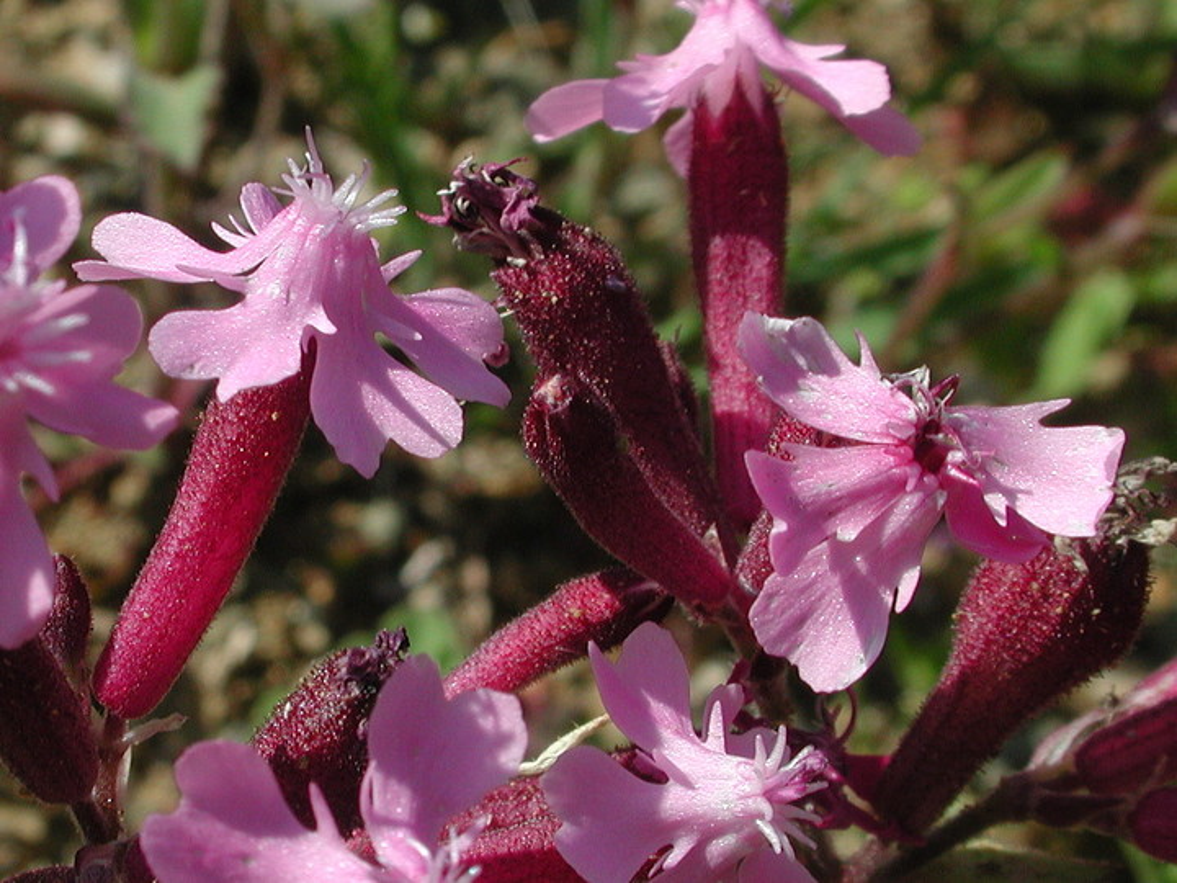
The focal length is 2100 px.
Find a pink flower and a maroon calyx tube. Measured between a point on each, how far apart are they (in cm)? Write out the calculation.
Pink flower: at (322, 309), depth ≈ 6.6 cm
Maroon calyx tube: at (736, 267), depth ≈ 7.7 cm
Offset across the image ≈ 1.4 cm
Depth offset = 7.7 − 6.6 = 1.1 cm
Straight-line distance = √(offset across the image² + depth offset²) = √(1.4² + 1.1²) = 1.8 cm
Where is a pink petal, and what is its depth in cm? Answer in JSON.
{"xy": [242, 828], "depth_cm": 6.0}
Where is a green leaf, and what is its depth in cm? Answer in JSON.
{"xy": [1083, 332], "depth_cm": 11.2}
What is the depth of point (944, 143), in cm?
13.7
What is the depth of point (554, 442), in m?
0.066
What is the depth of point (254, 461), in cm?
6.8
